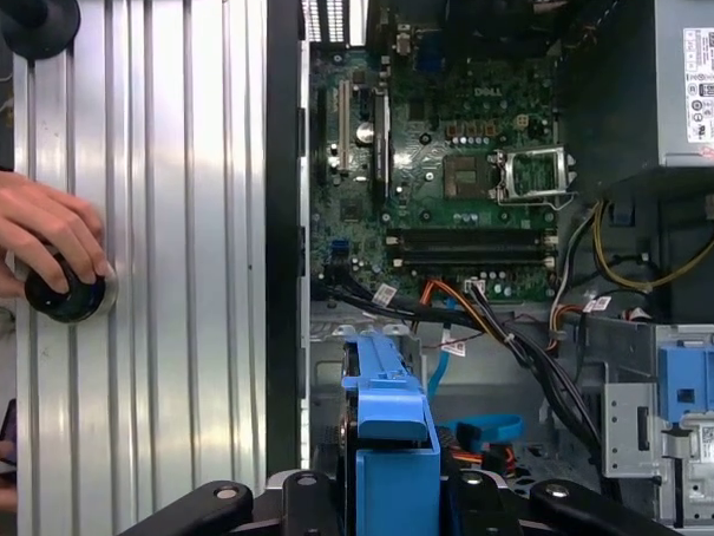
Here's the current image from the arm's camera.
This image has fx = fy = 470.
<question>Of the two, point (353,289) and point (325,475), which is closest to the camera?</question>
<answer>Point (325,475) is closer to the camera.</answer>
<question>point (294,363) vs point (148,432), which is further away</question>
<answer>It's point (148,432).</answer>
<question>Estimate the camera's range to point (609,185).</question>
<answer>The camera is 37.1 cm from point (609,185).</answer>
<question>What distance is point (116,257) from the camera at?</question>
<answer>46.3 cm.</answer>
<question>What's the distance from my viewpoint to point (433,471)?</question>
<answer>Estimated at 11.5 cm.</answer>
